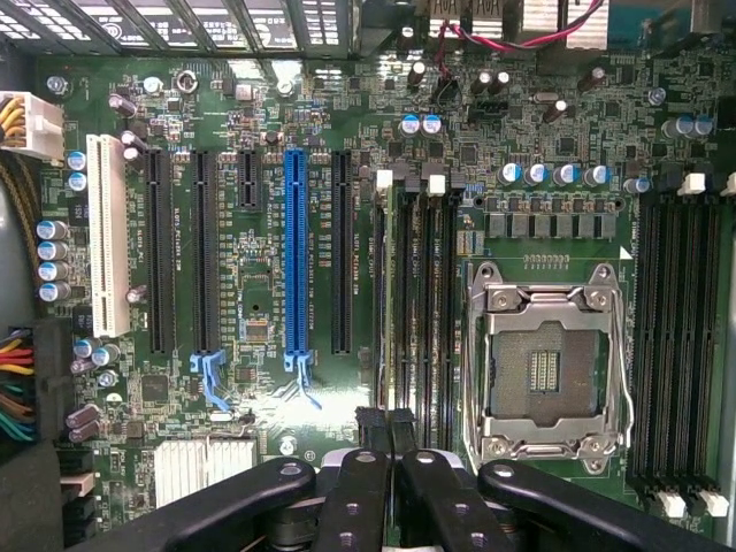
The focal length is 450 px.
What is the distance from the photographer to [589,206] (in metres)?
0.21

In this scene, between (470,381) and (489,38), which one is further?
(470,381)

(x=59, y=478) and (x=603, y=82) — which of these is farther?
(x=603, y=82)

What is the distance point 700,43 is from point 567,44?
0.277 ft

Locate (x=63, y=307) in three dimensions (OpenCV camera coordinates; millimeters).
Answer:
(-139, 12, 206)

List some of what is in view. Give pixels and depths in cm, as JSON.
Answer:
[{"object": "silver CPU socket", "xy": [545, 368], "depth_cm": 21.4}]

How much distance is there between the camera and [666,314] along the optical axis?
0.21 m

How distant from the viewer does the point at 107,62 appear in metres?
0.20

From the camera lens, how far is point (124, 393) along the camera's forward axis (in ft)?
0.69

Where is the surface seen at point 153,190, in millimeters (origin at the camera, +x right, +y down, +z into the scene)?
(-94, -40, 198)

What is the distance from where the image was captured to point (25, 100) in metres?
0.18

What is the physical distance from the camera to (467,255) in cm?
21.2

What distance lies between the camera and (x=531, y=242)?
0.21 m

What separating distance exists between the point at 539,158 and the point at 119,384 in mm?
224

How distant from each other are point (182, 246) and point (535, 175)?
0.16 meters

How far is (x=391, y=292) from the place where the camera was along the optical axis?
0.21 metres

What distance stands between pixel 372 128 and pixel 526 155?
7.3 cm
